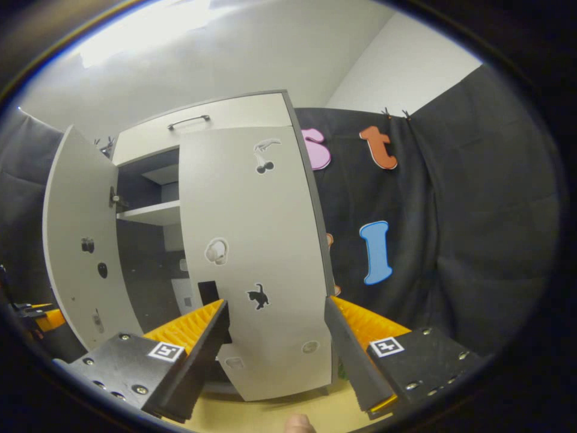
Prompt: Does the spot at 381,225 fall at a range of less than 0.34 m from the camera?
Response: No

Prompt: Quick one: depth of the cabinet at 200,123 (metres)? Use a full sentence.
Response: The image puts the cabinet at 200,123 at a depth of 0.390 m.

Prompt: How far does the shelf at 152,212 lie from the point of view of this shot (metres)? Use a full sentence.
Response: The z-distance from the camera to the shelf at 152,212 is 0.379 m.

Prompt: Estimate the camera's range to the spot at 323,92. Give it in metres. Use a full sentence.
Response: Along the camera's viewing axis, the spot at 323,92 is 1.649 m out.

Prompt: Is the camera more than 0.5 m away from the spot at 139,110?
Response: Yes

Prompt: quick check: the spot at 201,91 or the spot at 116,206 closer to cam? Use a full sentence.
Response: Of the spot at 201,91 and the spot at 116,206, the lower depth value goes to the spot at 116,206.

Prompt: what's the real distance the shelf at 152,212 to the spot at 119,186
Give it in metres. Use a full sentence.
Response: Between the shelf at 152,212 and the spot at 119,186, the distance is 0.134 m.

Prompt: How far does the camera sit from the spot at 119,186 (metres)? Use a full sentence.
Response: The distance between the lens and the spot at 119,186 is 0.349 m.

